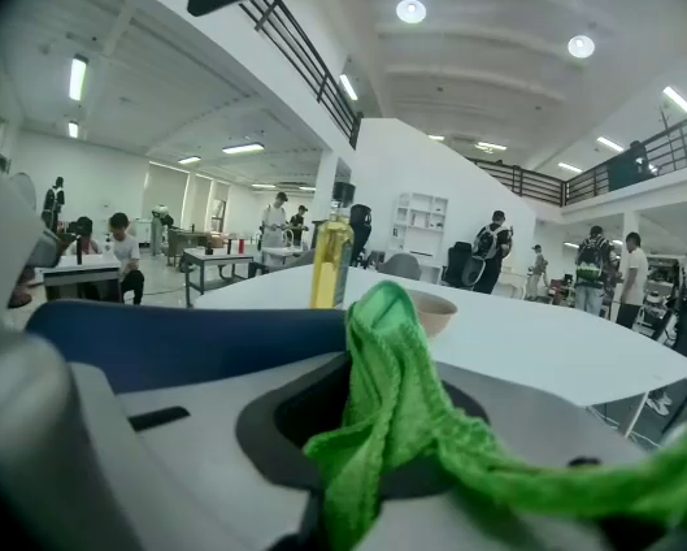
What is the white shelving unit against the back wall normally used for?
Storing or displaying things
Tell me which of point x=494, y=144 and point x=231, y=280 sits nearer to the lens.
Between point x=494, y=144 and point x=231, y=280, the one more in the foreground is point x=231, y=280.
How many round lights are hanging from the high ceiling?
There are two round lights.
Compute the depth of the yellow bottle at pixel x=327, y=263 in camera coordinates. (in cm)
In camera coordinates, the yellow bottle at pixel x=327, y=263 has a depth of 28 cm.
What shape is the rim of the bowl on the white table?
Round
